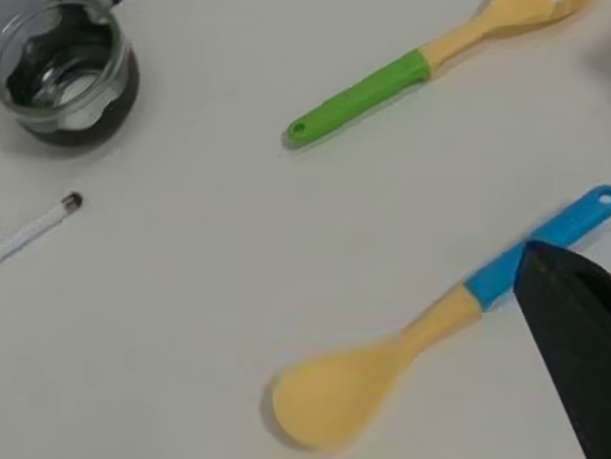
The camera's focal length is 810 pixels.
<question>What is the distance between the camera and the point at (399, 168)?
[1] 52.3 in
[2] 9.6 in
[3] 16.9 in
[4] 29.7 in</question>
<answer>[3]</answer>
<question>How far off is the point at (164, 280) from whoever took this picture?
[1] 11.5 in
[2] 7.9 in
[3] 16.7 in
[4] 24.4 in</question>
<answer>[3]</answer>
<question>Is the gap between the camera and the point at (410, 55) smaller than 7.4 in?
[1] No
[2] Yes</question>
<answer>[1]</answer>
